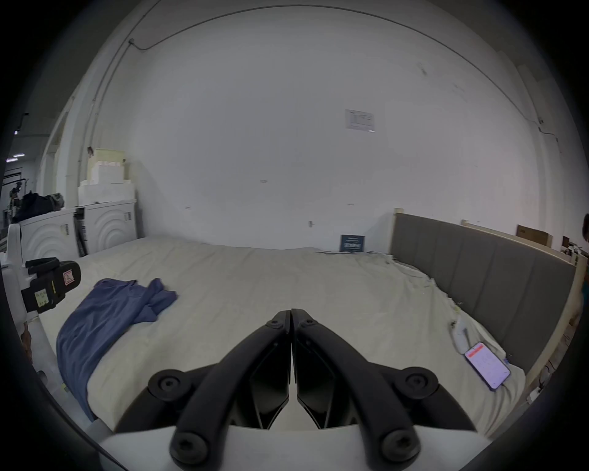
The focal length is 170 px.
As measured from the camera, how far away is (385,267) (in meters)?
0.820

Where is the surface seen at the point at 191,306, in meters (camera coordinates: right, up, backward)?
(-0.332, -0.226, -0.467)

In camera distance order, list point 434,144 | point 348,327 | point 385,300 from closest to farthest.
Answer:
point 348,327
point 385,300
point 434,144

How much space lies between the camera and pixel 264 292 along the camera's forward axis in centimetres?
60.2

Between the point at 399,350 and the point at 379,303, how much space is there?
0.214 m

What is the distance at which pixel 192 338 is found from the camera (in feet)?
1.127

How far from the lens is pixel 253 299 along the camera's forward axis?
0.559 meters

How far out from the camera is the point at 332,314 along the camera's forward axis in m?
0.494

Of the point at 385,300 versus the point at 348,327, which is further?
the point at 385,300

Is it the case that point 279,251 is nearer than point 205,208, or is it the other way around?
point 279,251

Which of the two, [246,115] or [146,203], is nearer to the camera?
[246,115]

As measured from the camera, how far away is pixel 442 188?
1079 millimetres

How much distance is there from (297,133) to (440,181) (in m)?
1.223

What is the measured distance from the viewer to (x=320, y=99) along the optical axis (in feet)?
3.320

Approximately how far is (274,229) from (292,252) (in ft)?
0.775

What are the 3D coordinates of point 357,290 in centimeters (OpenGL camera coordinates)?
(24.3, -21.2, -62.4)

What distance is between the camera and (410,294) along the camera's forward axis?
1.829ft

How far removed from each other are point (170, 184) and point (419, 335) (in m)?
1.788

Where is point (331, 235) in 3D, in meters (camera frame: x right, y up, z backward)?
(0.256, 0.007, -1.214)

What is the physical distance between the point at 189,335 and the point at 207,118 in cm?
146.0

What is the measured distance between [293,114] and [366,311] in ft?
4.132

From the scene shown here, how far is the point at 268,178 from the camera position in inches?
45.62

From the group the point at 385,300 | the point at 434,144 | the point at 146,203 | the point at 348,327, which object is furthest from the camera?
the point at 146,203
